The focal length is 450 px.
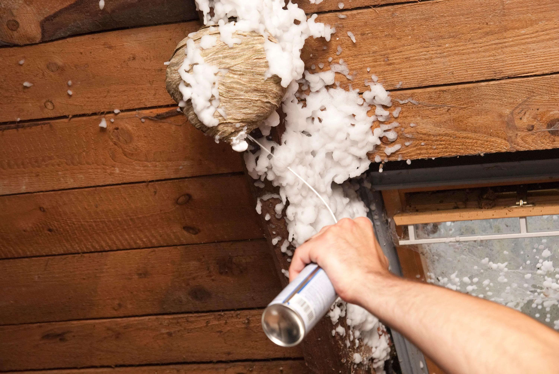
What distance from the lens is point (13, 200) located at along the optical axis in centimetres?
119

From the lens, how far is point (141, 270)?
1.27m

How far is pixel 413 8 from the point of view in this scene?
0.83m

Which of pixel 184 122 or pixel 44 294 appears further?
pixel 44 294

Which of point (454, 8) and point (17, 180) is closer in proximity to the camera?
point (454, 8)

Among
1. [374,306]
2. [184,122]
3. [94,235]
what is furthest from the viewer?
[94,235]

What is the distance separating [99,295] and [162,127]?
60 cm

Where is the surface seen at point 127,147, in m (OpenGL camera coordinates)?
(-0.37, 0.10, -1.08)

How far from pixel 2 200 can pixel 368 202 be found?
97 cm

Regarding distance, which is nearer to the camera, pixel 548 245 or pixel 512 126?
pixel 512 126

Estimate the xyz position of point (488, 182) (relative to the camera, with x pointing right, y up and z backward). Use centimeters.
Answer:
(47, 1, -100)

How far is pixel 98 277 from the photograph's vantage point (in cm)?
129

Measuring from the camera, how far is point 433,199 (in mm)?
1106

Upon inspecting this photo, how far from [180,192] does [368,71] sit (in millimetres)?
553

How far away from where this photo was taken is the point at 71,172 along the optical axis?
113 centimetres

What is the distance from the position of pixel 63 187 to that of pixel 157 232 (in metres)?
0.26

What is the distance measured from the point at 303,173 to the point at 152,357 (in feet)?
2.88

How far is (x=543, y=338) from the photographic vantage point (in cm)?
49

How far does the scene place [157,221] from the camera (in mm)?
1185

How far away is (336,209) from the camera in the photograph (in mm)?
995

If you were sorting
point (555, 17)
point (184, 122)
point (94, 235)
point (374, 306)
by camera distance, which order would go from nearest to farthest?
point (374, 306)
point (555, 17)
point (184, 122)
point (94, 235)

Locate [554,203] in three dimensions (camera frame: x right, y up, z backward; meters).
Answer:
(0.63, -0.04, -1.03)

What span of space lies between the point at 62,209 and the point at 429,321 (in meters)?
1.00
